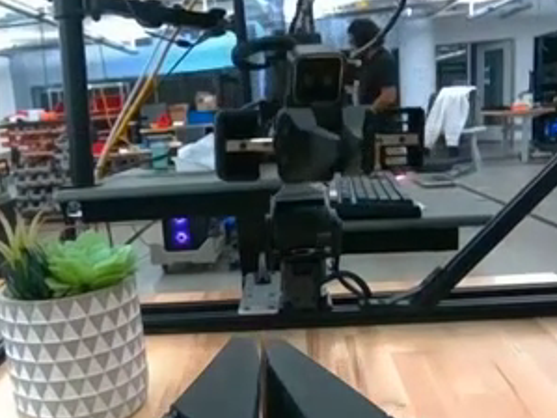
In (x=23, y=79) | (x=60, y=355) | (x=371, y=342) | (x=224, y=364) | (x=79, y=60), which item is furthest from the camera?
(x=23, y=79)

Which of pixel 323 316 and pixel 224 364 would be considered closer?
pixel 224 364

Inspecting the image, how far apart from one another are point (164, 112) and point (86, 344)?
13.034 ft

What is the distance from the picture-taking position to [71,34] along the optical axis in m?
1.074

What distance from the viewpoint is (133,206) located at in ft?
3.619

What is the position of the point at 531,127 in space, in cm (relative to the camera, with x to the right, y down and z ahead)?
(185.0, -58.7, 479.1)

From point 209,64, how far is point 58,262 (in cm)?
394.9

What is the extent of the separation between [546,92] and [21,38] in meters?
4.119

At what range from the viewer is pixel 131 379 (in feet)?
1.779

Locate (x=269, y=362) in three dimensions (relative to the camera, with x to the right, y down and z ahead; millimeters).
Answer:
(-2, 24, 92)

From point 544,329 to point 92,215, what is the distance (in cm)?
77.3

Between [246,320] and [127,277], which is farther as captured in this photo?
[246,320]

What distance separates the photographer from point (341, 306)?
2.503 feet

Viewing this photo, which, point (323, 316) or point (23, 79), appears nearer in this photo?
point (323, 316)

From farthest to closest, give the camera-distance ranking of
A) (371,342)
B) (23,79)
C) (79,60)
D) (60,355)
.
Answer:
1. (23,79)
2. (79,60)
3. (371,342)
4. (60,355)

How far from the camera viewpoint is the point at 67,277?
1.721ft

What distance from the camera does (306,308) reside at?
0.751m

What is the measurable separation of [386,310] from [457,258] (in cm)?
10.5

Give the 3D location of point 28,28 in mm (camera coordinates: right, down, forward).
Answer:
(-2027, -1457, 4779)

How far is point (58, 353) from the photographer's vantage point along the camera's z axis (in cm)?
50.3

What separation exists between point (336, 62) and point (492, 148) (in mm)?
4629

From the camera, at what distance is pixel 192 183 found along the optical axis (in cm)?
113.3

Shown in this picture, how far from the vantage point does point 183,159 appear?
4.437 ft
